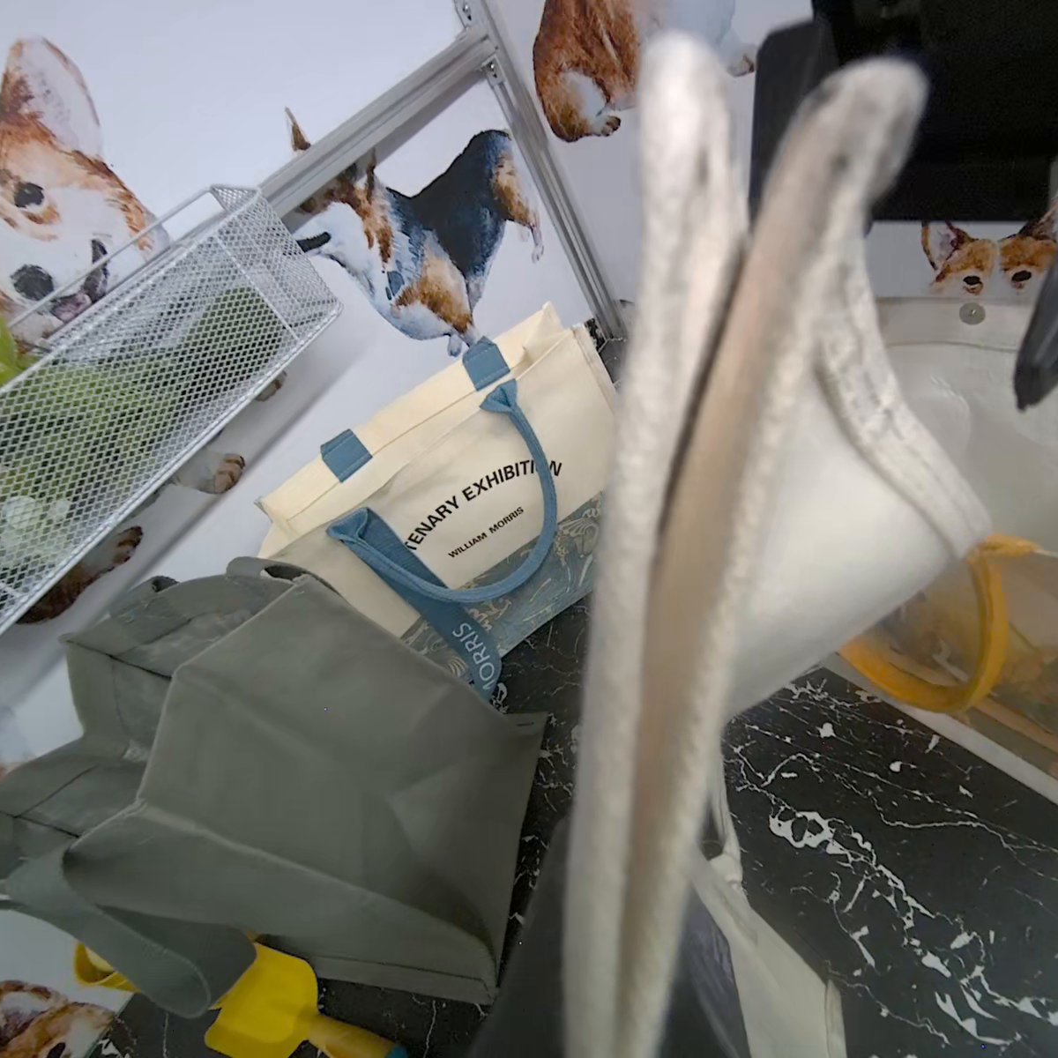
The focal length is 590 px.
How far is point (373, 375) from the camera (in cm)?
72.2
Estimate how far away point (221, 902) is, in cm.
32.8
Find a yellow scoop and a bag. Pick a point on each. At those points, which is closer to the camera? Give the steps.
Yellow scoop: at (271, 1016), depth ≈ 46.8 cm
Bag: at (288, 787), depth ≈ 35.9 cm
Comparison: 35.9 < 46.8
Closer: bag
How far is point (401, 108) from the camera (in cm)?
69.4
